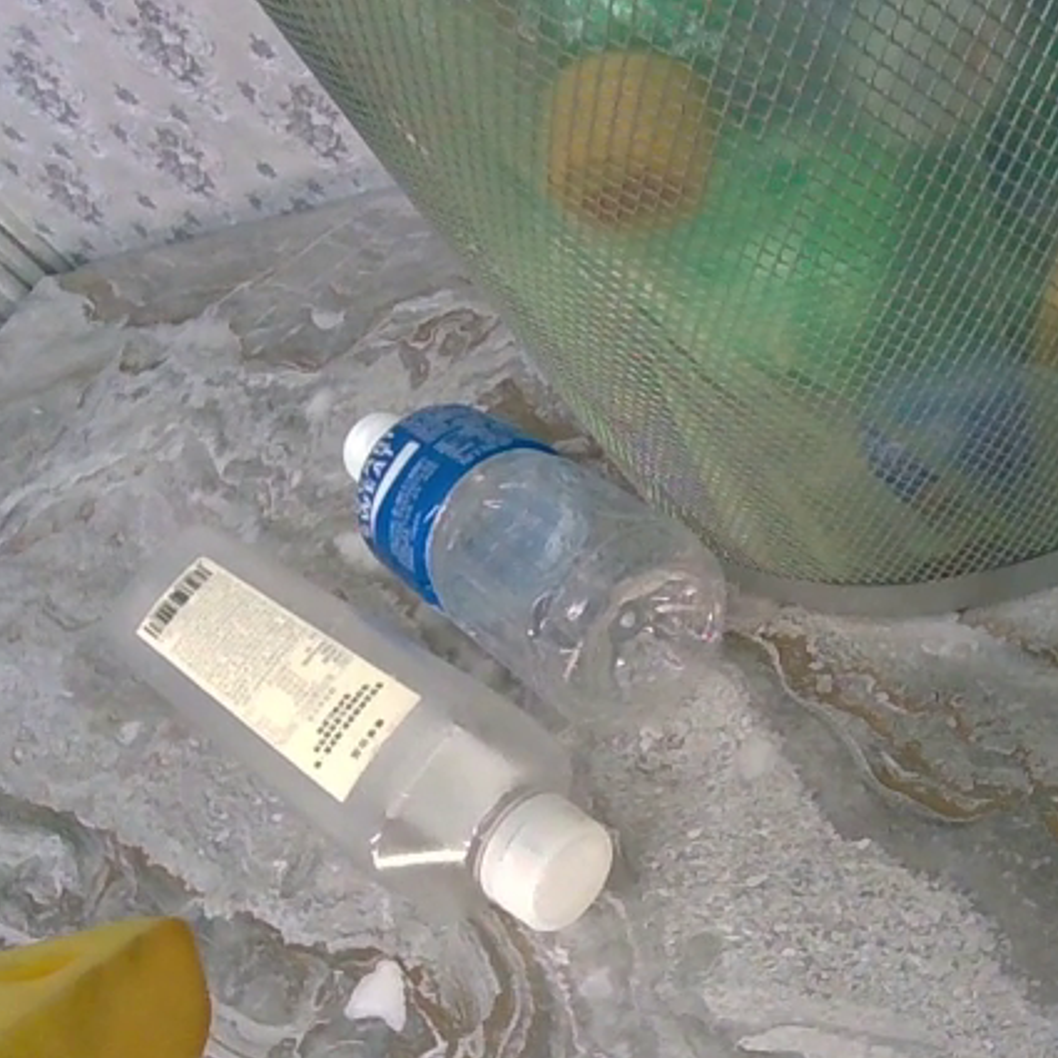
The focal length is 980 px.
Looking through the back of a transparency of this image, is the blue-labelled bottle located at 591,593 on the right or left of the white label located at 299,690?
Left.
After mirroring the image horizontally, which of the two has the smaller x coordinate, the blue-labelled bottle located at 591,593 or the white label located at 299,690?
The blue-labelled bottle.
